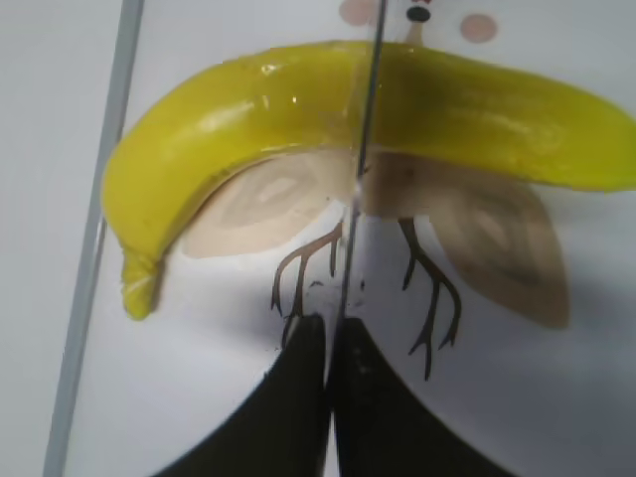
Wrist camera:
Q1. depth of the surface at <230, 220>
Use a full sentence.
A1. The distance between the lens and the surface at <230, 220> is 0.182 m.

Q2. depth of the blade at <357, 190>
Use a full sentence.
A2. The distance between the lens and the blade at <357, 190> is 0.176 m.

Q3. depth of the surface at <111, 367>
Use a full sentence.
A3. The distance between the lens and the surface at <111, 367> is 0.190 m.

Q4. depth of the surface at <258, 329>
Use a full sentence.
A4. The distance between the lens and the surface at <258, 329> is 0.183 m.

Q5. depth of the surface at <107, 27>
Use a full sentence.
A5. The distance between the lens and the surface at <107, 27> is 0.186 m.

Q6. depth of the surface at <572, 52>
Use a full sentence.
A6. The distance between the lens and the surface at <572, 52> is 0.167 m.

